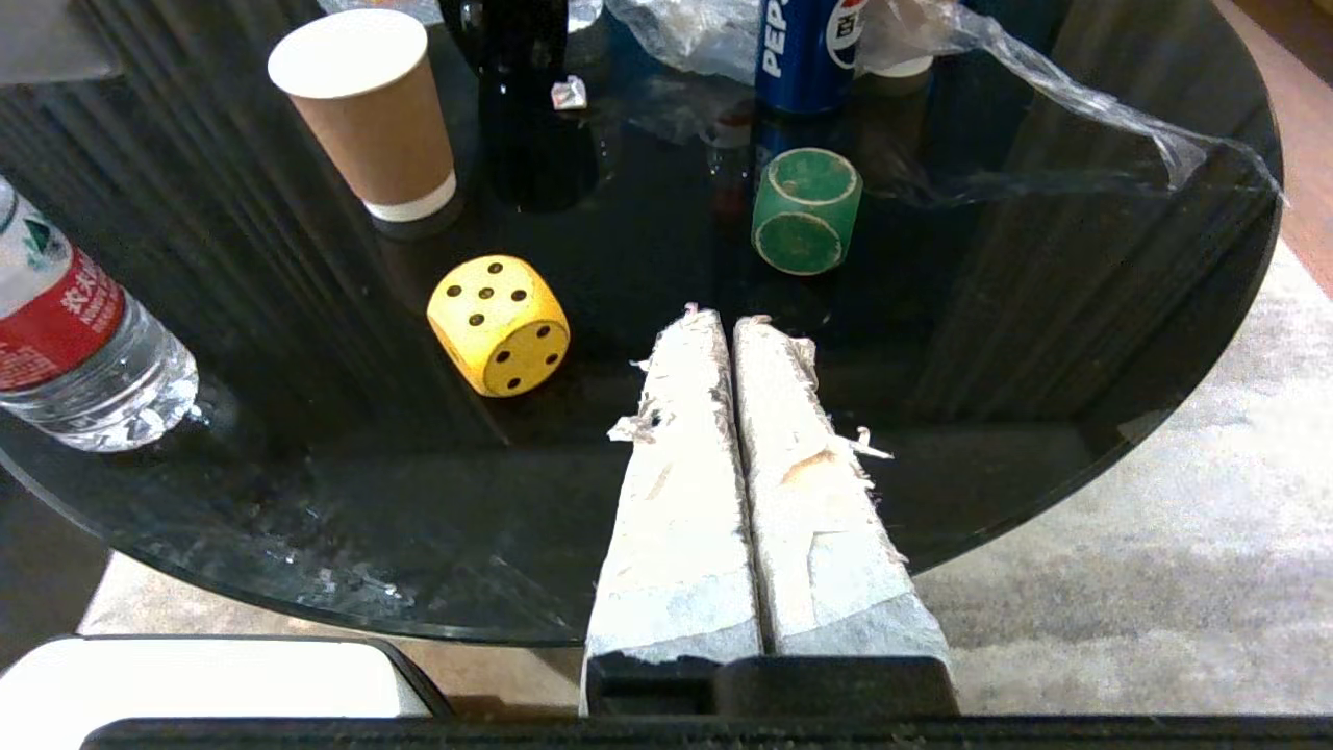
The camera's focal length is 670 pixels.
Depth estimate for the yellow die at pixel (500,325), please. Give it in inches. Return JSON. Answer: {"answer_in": 11.5}
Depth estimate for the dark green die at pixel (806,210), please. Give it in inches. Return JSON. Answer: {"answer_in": 13.0}
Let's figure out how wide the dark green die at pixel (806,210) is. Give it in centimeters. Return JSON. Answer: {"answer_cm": 5.1}
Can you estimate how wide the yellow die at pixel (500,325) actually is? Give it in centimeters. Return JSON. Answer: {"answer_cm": 5.5}
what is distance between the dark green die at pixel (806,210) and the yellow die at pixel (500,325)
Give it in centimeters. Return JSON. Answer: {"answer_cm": 15.8}
